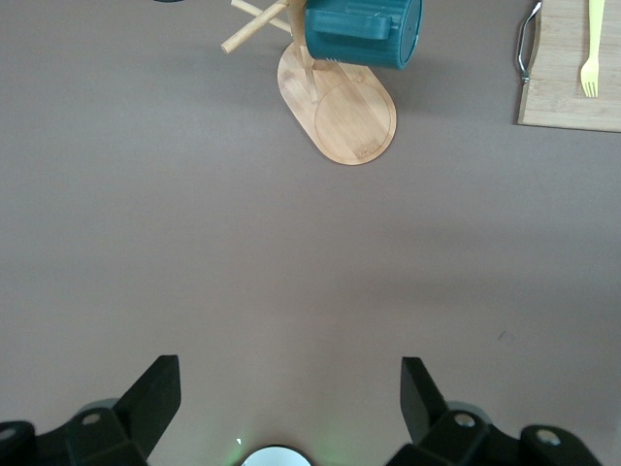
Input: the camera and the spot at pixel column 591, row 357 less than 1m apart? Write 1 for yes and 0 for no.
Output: 1
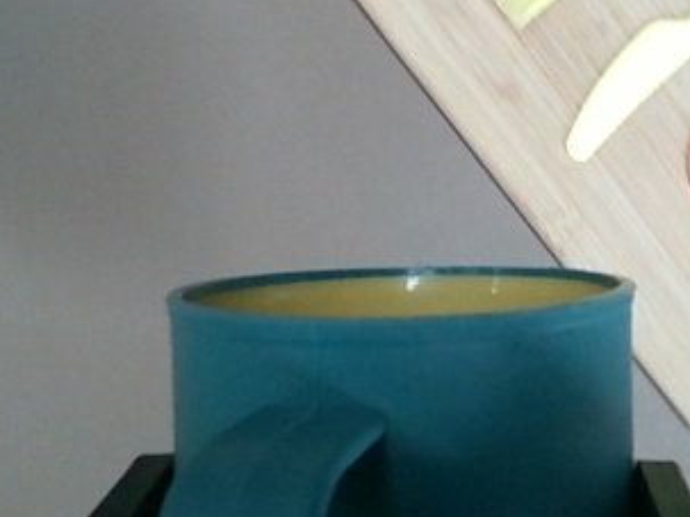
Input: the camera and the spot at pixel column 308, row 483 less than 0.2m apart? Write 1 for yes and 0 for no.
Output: 1
